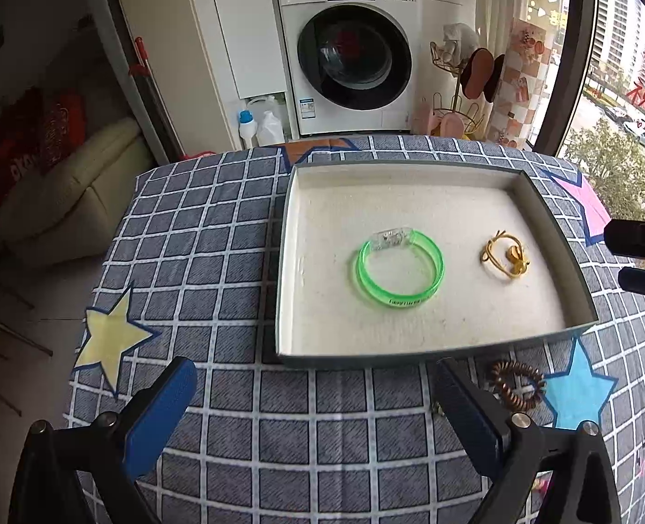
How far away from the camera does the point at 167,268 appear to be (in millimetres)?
280

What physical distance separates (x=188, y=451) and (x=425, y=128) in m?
1.432

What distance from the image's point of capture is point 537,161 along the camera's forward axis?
0.352 metres

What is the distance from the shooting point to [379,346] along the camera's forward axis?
213 millimetres

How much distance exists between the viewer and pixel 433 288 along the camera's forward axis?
0.223 m

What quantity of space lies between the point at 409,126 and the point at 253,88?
816 mm

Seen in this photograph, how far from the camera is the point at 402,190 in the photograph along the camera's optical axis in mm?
315

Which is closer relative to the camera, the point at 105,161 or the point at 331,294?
the point at 331,294

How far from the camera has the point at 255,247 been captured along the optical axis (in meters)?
0.286

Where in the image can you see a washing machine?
(348, 53)

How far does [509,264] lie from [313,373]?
21.8 cm

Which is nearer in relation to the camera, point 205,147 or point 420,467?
point 420,467

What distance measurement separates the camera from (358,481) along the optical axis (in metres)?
0.155

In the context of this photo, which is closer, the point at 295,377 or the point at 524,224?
the point at 295,377

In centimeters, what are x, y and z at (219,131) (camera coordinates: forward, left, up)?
(102.1, 41.4, 53.9)

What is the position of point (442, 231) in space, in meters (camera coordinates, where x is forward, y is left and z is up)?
(0.274, -0.124, 0.033)

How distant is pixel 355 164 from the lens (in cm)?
30.2

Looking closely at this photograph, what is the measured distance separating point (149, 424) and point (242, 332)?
0.169m
